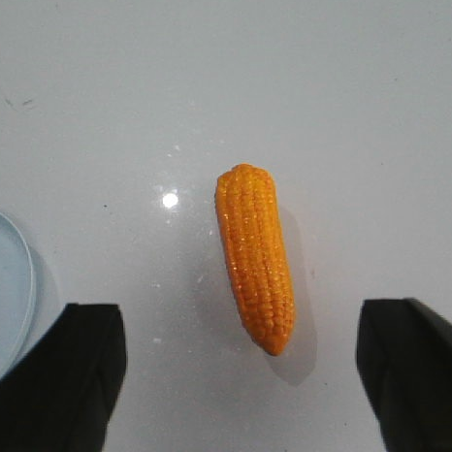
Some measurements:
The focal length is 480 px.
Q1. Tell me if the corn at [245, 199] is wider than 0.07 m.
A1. no

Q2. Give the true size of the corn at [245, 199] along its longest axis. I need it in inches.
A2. 5.3 in

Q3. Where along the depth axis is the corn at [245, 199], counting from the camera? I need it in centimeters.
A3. 33.3 cm

